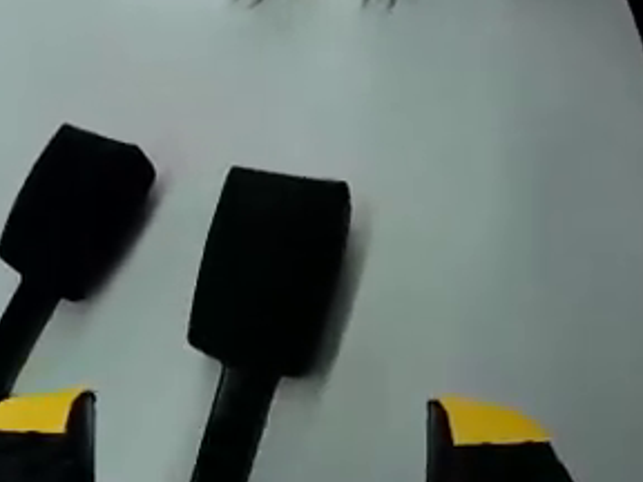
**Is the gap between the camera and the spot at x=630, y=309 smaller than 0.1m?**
no

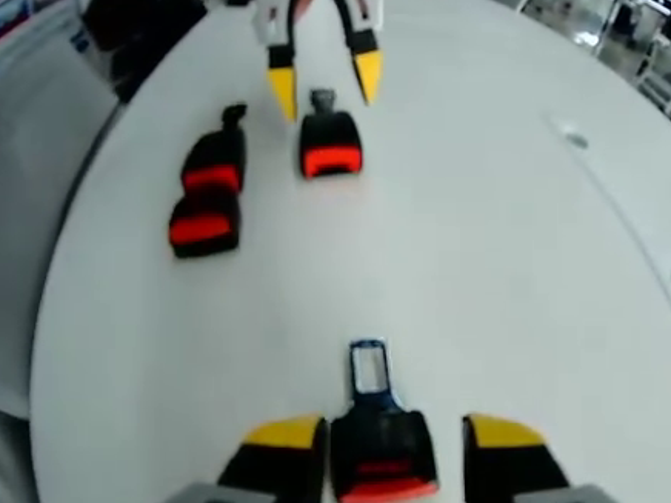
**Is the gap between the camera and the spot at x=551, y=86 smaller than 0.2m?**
no

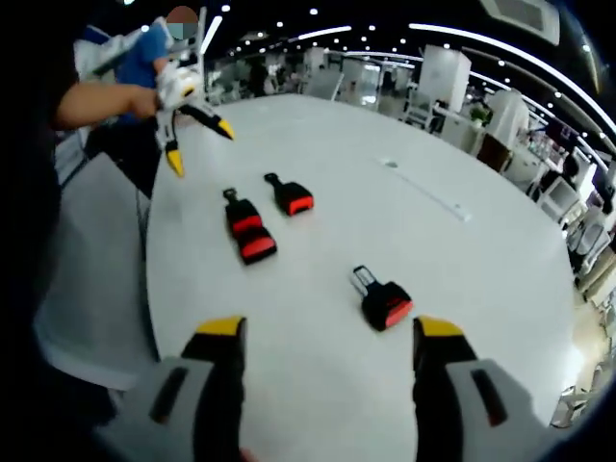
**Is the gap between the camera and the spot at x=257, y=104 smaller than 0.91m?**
no

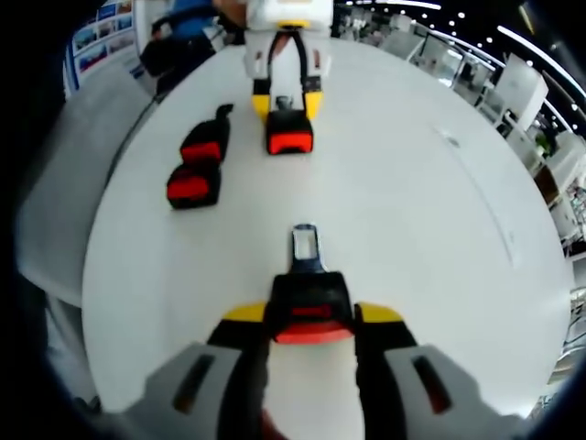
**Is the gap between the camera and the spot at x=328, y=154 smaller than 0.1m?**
no

